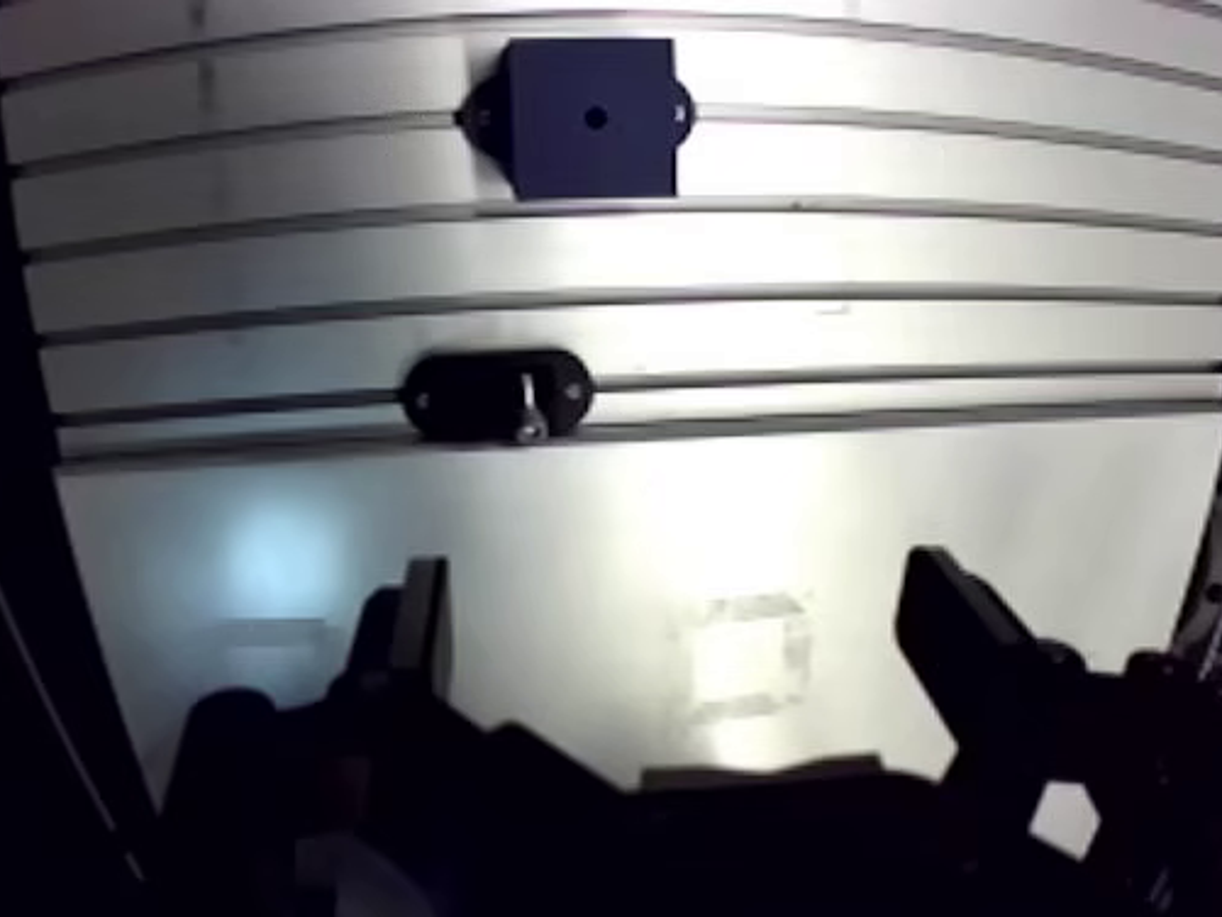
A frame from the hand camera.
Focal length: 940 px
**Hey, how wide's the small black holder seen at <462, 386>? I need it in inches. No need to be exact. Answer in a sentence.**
The width of the small black holder seen at <462, 386> is 2 inches.

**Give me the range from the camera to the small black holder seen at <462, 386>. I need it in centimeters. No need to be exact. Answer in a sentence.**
From where the picture was taken, the small black holder seen at <462, 386> is about 51 centimeters away.

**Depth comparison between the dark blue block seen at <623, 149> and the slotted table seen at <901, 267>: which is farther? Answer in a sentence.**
Of the dark blue block seen at <623, 149> and the slotted table seen at <901, 267>, the more distant from the viewpoint is the slotted table.

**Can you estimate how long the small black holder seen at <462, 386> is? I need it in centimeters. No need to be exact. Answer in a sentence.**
At full length, the small black holder seen at <462, 386> measures close to 11 centimeters.

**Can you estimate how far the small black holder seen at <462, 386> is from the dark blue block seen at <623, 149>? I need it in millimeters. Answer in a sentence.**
The distance separating the dark blue block seen at <623, 149> and the small black holder seen at <462, 386> is roughly 163 millimeters.

